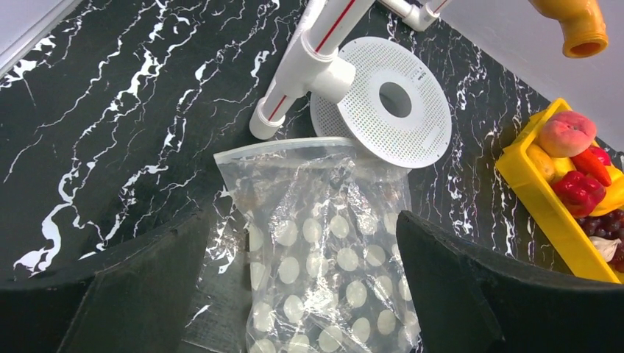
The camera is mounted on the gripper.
Prompt: What's the distance to the point at column 118, row 44 from the camera position (metres)?
Response: 0.363

Prompt: Compare the depth of the point at column 311, row 273 and the point at column 84, row 170. Which is farther?
Response: point at column 311, row 273

Prompt: How far from the camera would you say the point at column 442, row 263 is (metres)?
Response: 0.101

Prompt: Depth reading at the point at column 459, row 226 (metres)?
Response: 0.499

Prompt: depth of the point at column 542, row 222
[metres]
Response: 0.566

